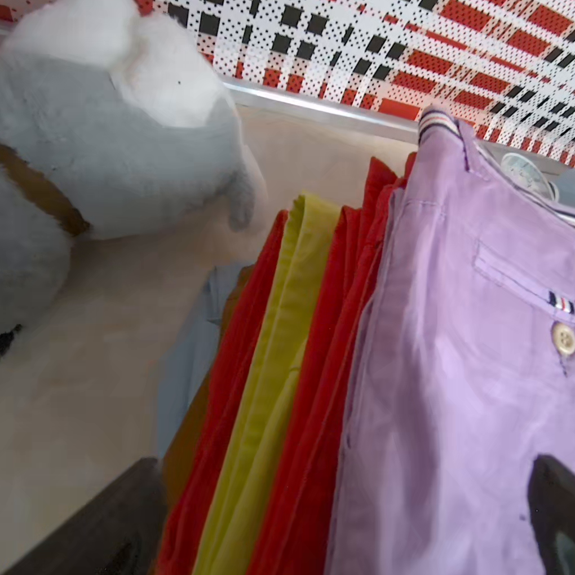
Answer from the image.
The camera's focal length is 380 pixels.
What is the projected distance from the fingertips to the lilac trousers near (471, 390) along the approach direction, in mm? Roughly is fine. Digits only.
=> 46
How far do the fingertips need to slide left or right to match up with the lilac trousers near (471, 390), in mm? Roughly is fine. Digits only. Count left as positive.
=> -49
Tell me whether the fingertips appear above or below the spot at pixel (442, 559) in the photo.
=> above
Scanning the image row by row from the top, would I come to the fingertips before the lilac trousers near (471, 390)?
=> no
